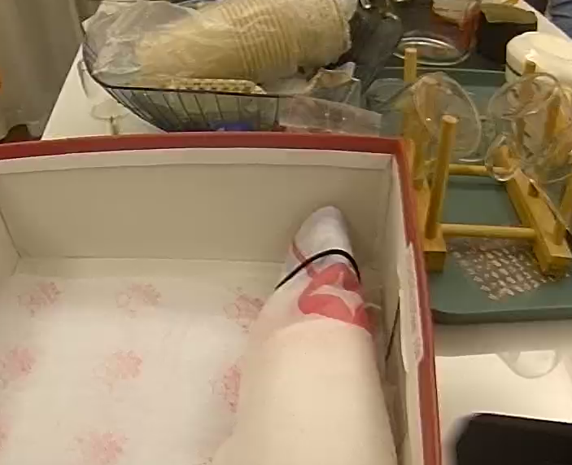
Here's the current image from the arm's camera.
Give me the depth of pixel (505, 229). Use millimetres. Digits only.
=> 443
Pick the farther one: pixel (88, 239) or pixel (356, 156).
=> pixel (88, 239)
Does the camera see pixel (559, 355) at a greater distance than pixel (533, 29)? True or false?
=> false
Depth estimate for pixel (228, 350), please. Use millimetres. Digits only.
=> 359
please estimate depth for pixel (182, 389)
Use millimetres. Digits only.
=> 335
